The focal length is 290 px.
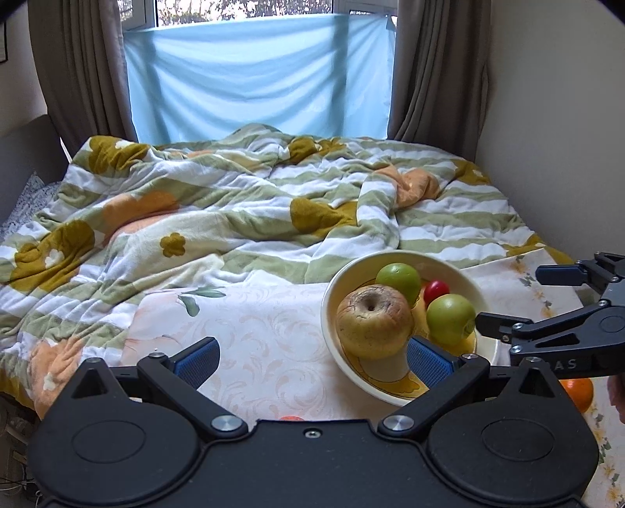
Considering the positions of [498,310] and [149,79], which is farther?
[149,79]

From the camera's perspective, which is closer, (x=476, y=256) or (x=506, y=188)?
(x=476, y=256)

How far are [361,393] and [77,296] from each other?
27.71 inches

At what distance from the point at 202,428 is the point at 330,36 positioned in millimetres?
1470

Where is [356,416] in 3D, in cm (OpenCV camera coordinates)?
(3.9, 13.1, 24.3)

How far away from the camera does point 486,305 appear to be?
0.956 ft

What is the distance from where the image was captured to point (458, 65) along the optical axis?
95.6 centimetres

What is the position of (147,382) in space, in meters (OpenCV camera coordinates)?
(-0.053, 0.035, 0.078)

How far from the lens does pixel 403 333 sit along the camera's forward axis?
24.6cm

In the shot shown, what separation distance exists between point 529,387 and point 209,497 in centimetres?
10.1

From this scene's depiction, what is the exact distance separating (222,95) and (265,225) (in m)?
0.929

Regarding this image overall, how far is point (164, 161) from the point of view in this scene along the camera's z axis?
743 millimetres

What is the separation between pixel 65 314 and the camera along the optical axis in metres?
0.511

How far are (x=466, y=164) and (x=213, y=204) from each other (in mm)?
973

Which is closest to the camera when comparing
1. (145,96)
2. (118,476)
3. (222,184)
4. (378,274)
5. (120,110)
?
(118,476)

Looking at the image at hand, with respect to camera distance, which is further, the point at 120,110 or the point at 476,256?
the point at 120,110

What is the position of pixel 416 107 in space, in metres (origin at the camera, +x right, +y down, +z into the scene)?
(0.472, -0.755, 1.119)

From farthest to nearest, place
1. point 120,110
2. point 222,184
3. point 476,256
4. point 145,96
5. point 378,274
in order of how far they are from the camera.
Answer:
point 145,96, point 120,110, point 222,184, point 476,256, point 378,274

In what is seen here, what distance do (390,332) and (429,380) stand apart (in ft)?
0.426

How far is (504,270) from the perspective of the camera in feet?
1.263

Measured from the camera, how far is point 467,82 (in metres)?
1.003

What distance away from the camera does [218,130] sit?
1.275 m

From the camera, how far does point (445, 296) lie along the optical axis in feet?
0.912
